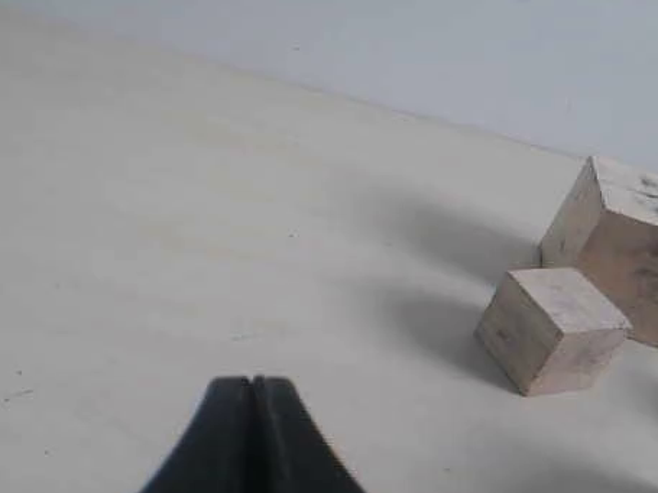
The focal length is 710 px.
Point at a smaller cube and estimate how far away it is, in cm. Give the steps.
Pixel: (550, 328)
Opposite edges: (499, 285), (596, 376)
Apparent size = sqrt((596 - 499)^2 + (376 - 285)^2) = 133 px
Physical size ≈ 7.0 cm
Distance from the camera = focal length * physical size / apparent size = 710 * 7.0 / 133 = 37.4 cm
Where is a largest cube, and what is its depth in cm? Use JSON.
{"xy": [635, 247], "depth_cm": 40.7}
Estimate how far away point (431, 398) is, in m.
0.368
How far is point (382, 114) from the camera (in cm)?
65.5
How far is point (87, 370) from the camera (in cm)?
34.3
